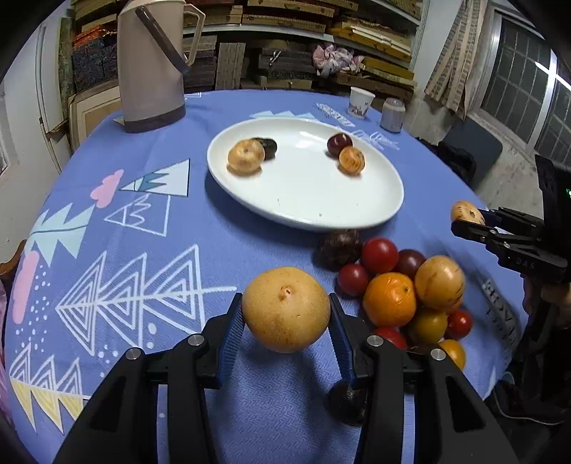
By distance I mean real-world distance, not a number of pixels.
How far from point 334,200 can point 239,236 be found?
121 millimetres

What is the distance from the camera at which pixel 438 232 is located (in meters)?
0.26

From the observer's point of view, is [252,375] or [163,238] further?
[163,238]

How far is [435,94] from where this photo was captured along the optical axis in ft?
3.45

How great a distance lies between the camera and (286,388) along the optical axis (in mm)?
128

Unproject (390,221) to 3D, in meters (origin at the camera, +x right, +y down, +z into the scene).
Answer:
(0.132, -0.027, 0.255)

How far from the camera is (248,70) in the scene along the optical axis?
1.30 metres

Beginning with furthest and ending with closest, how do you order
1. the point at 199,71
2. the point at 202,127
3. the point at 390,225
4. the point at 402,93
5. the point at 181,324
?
1. the point at 402,93
2. the point at 199,71
3. the point at 202,127
4. the point at 390,225
5. the point at 181,324

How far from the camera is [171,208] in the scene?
21.9 centimetres

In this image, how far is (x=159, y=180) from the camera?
9.77 inches

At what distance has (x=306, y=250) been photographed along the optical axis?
0.21m

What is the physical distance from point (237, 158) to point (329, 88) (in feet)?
4.72

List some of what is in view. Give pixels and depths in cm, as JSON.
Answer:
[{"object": "plain yellow-tan round fruit", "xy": [285, 308], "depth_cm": 9.7}, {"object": "tan blob", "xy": [466, 212], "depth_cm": 17.6}, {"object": "small grey jar", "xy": [392, 114], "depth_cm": 46.6}, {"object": "paper cup", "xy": [360, 101], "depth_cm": 49.1}]

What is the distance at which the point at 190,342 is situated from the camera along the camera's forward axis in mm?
73

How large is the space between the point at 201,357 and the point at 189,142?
0.35 metres

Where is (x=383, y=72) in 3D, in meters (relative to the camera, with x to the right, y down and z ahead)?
(0.691, -1.215, 1.094)

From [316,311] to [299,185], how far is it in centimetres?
19.0

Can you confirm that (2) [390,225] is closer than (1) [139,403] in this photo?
No
